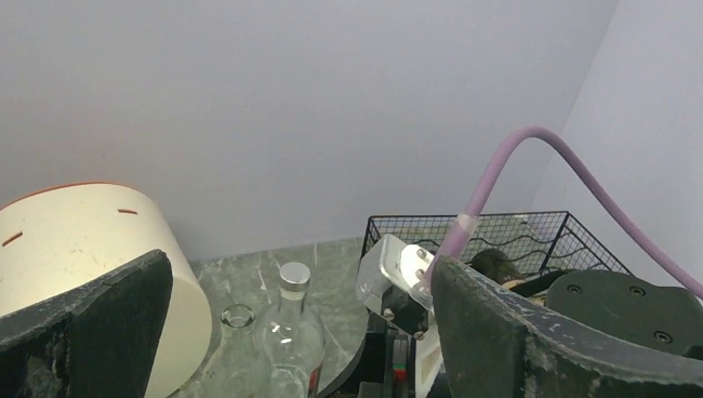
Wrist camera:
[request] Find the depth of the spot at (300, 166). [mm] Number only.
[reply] 792
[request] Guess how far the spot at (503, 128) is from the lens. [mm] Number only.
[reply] 932
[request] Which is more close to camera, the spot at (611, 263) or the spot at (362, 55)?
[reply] spot at (362, 55)
